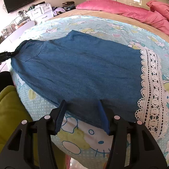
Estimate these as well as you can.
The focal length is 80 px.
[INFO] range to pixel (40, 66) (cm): 18.5
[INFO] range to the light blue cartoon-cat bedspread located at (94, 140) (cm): 9.7
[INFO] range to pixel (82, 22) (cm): 38.4
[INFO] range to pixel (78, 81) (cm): 14.7
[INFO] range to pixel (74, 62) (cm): 17.5
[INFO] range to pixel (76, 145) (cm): 9.8
